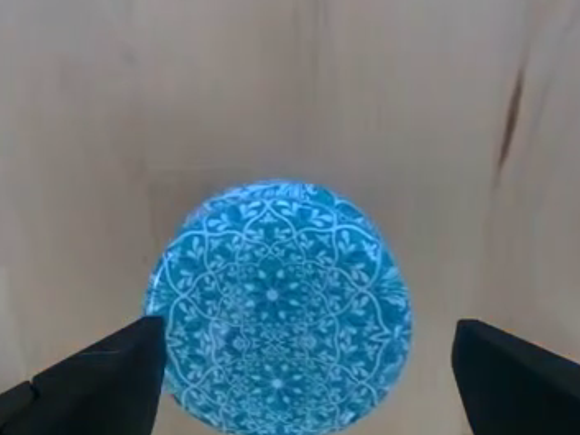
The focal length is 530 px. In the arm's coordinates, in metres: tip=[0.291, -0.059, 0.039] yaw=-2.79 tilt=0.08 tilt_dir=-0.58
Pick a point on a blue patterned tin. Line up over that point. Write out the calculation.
Blue patterned tin: at (278, 311)
Going straight down, the gripper lands at: (306, 338)
Offset right in the image ≈ -0.005 m
Offset up in the image ≈ 0.006 m
Image right, in the arm's axes = (cos(yaw), sin(yaw)) = (cos(-2.79), sin(-2.79)) = (-0.939, -0.344)
Image up, in the arm's axes = (-sin(yaw), cos(yaw)) = (0.344, -0.939)
Move = offset right · image right + offset up · image up = -0.005 · (-0.939, -0.344) + 0.006 · (0.344, -0.939) = (0.007, -0.004) m
New position = tip + move = (0.291, -0.059) + (0.007, -0.004) = (0.298, -0.063) m
Distance to move = √(0.007² + (-0.004)²) = 0.008 m
Lined up to begin with (within 0.02 m)? 0.008 < 0.02, so yes
